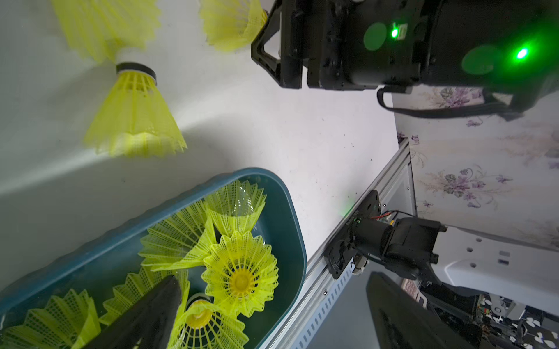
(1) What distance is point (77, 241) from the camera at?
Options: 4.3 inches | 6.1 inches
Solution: 6.1 inches
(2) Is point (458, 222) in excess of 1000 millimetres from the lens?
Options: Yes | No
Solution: No
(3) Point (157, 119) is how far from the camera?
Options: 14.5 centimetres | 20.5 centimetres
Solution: 14.5 centimetres
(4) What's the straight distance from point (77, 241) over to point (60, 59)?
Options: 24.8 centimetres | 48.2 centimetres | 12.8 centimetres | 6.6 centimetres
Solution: 12.8 centimetres
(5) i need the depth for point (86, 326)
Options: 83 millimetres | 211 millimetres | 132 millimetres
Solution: 132 millimetres
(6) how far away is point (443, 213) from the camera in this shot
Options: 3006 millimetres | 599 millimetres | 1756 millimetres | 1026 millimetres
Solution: 599 millimetres
